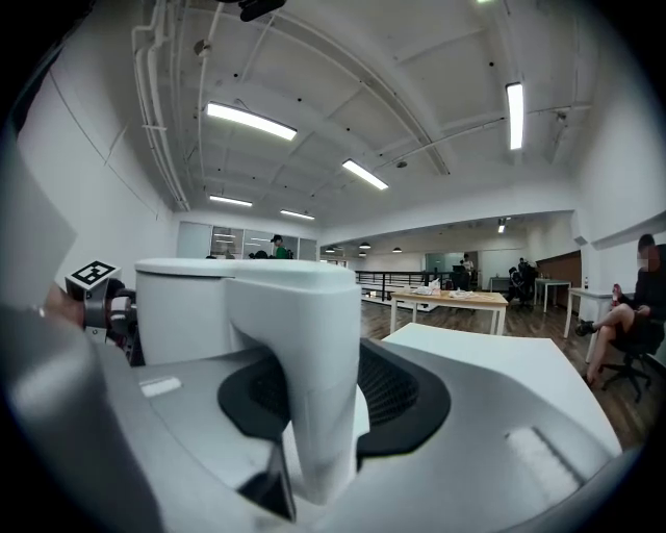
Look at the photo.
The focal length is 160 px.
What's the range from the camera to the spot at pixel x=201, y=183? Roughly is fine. I'd estimate 3.5 meters.
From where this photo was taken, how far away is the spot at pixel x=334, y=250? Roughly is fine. That's 5.9 meters.
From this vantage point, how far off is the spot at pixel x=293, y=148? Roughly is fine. Close to 2.8 meters.
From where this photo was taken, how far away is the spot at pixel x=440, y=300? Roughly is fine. Approximately 1.2 meters.
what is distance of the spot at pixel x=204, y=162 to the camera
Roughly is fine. It's 2.9 meters away.
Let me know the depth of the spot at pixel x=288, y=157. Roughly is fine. The camera is 3.2 meters from the spot at pixel x=288, y=157.
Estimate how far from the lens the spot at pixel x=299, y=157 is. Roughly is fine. 3.2 meters.
